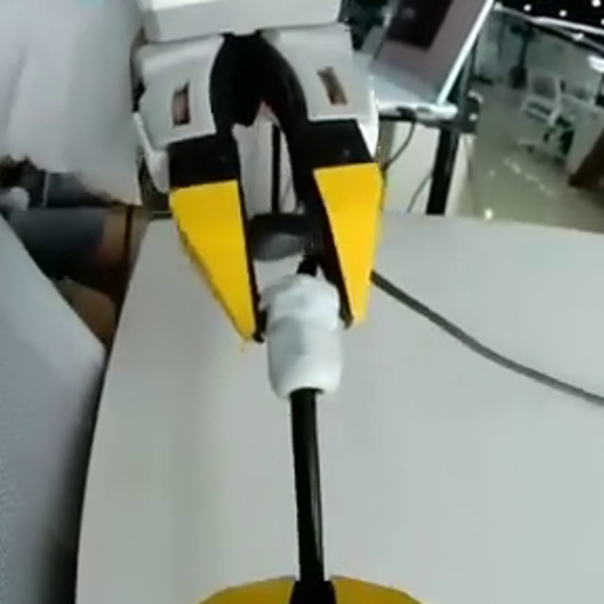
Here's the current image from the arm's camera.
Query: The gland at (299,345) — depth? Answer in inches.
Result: The distance between the lens and the gland at (299,345) is 4.4 inches.
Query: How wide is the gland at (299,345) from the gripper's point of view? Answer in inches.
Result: The gland at (299,345) is approximately 0.8 inches in width.
